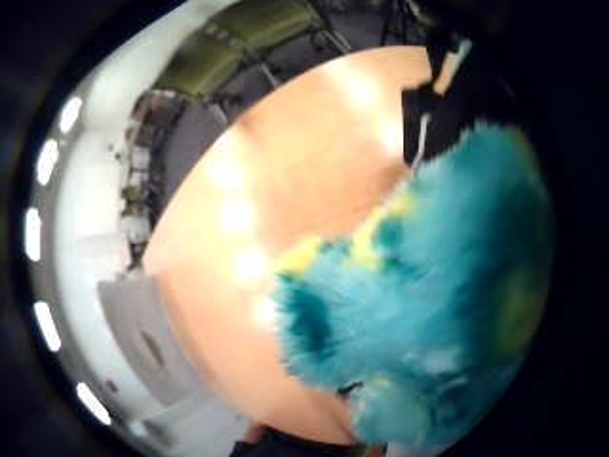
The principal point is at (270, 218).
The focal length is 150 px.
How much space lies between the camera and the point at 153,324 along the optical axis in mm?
216

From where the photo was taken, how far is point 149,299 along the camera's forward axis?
0.769 ft
